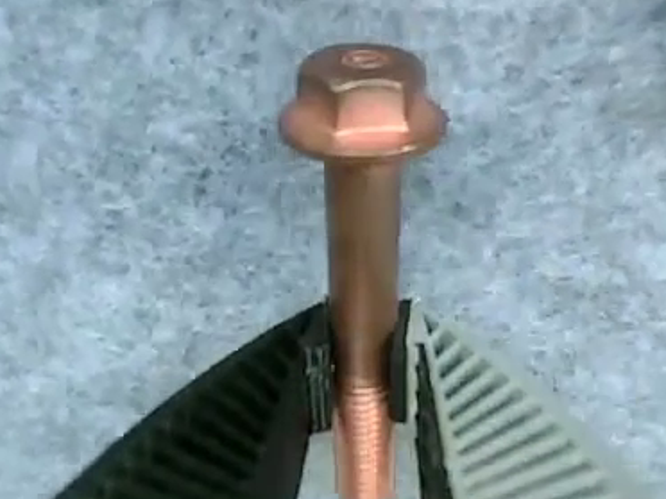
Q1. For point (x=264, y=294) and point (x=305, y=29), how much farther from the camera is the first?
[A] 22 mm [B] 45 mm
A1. A

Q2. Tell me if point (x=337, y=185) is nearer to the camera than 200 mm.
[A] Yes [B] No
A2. A

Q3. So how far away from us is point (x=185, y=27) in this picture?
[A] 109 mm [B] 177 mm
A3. A

